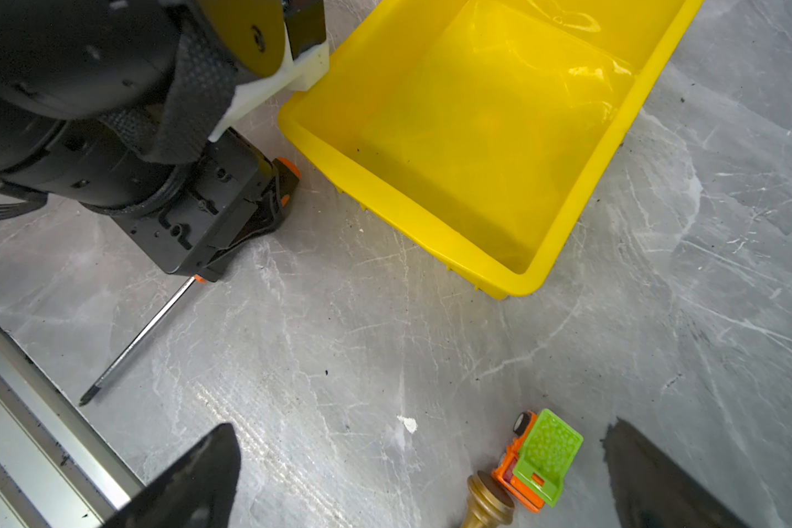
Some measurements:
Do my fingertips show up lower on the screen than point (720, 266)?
yes

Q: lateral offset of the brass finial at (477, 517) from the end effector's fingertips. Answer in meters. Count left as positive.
-0.029

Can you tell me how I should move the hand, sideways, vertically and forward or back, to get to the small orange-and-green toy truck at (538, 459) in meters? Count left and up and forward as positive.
(-0.064, -0.116, 0.076)

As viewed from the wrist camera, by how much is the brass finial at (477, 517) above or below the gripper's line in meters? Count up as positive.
-0.147

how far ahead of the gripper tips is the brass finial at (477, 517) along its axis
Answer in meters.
0.064

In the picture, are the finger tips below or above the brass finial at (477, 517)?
above

